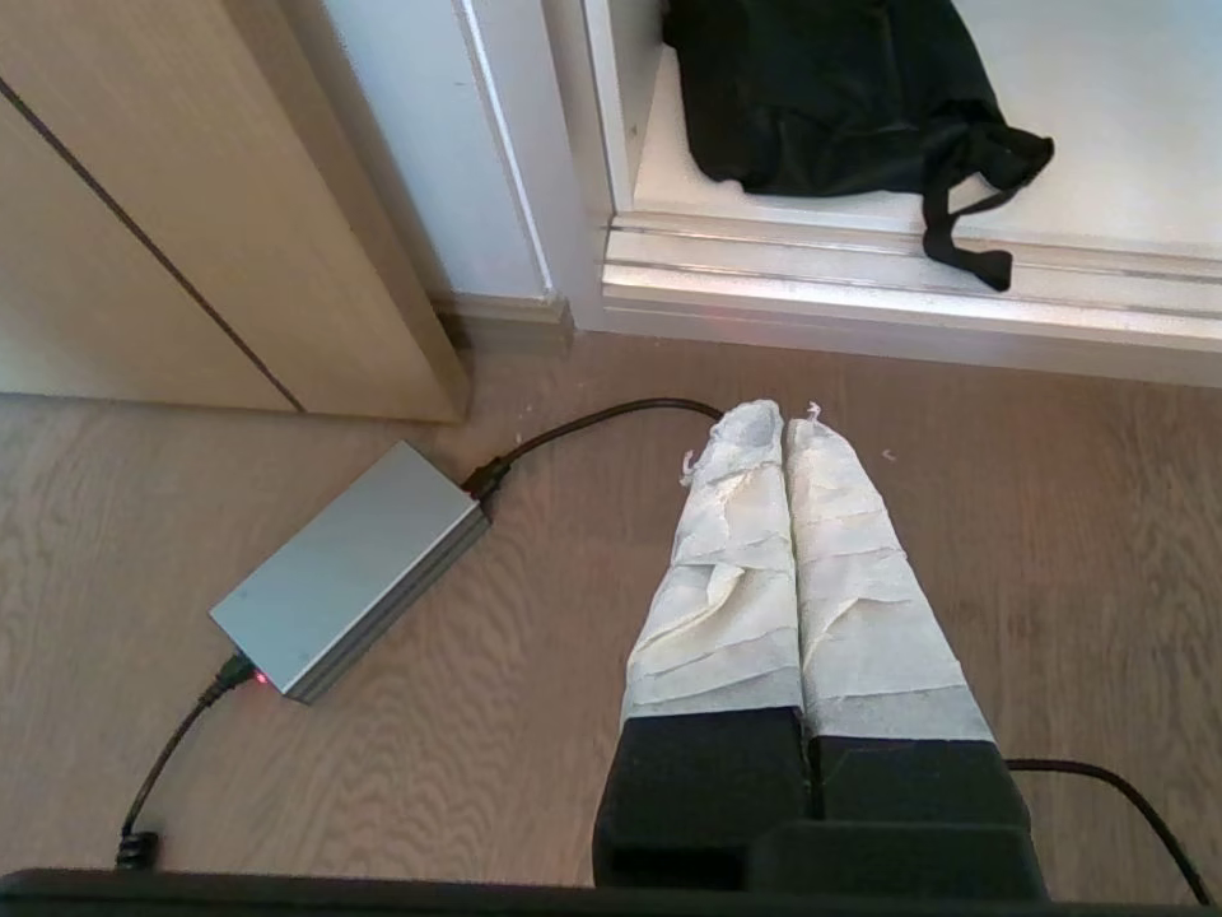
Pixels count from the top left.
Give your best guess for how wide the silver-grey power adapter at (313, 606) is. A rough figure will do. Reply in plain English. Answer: The real width of the silver-grey power adapter at (313, 606) is roughly 11 cm.
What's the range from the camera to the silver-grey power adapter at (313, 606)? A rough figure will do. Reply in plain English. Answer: The silver-grey power adapter at (313, 606) appears at a camera distance of 69 cm.
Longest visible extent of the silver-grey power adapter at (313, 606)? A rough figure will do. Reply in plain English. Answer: In real life, the silver-grey power adapter at (313, 606) is about 22 cm long.
